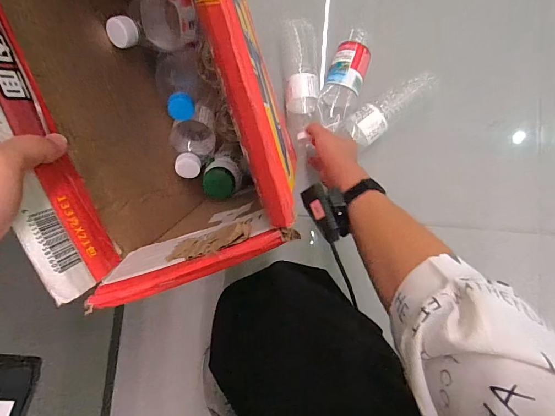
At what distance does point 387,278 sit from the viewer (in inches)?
13.09

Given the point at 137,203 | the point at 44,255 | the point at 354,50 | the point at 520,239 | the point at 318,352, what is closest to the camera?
the point at 44,255

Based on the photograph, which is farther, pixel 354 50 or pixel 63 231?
pixel 354 50

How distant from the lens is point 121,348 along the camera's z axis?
62.6cm

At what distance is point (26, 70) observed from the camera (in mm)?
248

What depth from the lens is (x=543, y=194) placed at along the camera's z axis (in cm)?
62.7

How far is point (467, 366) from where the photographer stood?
22.6cm

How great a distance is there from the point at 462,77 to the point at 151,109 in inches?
20.18

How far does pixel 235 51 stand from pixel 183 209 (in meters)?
0.292

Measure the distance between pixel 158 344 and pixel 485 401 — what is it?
1.823 ft

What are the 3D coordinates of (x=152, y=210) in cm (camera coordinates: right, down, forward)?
(-13.4, 0.3, 37.4)

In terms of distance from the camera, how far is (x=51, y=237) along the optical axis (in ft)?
0.757

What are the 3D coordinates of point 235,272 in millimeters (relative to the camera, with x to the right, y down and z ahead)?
(-74, 114, 620)

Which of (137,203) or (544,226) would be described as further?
(544,226)

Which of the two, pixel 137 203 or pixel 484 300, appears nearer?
pixel 484 300

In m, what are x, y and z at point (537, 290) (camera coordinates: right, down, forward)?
(0.487, 0.155, 0.656)

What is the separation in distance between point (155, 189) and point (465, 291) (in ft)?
1.056

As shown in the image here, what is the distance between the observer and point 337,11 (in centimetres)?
71.2

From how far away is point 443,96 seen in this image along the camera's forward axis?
62.5 centimetres

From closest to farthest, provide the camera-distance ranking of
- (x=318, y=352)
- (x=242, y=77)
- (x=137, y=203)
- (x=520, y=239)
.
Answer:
1. (x=242, y=77)
2. (x=137, y=203)
3. (x=318, y=352)
4. (x=520, y=239)

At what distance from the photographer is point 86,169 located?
0.296m

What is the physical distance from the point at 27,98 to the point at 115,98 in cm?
14.1

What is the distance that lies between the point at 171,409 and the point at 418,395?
0.504m
